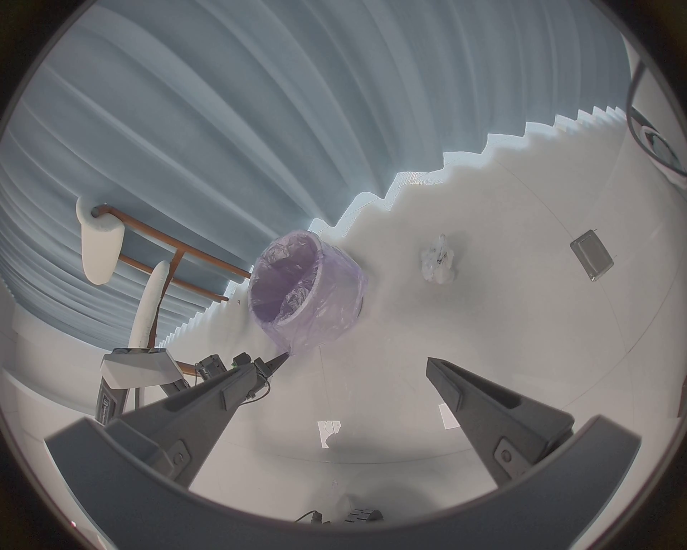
* **3D dist the spot at (412, 436) to the spot at (499, 342):** 29.1 cm
* **the spot at (419, 214) range from camera:** 55.6 cm
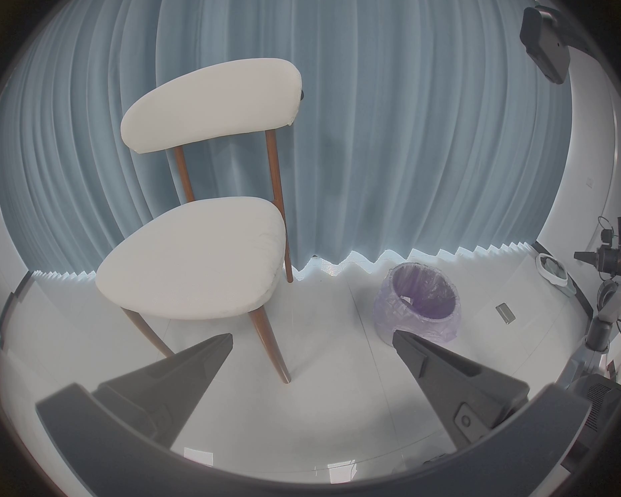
* **3D dist the spot at (284, 333) to the spot at (375, 348):** 35.6 cm
* **the spot at (300, 176) range from camera:** 56.0 cm
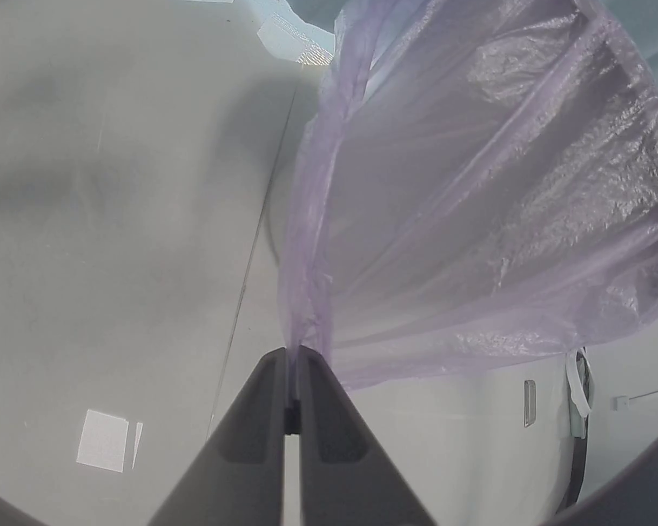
* **3D dist the spot at (79, 431) to the spot at (273, 290):** 17.8 cm
* **the spot at (79, 431) range from camera:** 12.5 cm
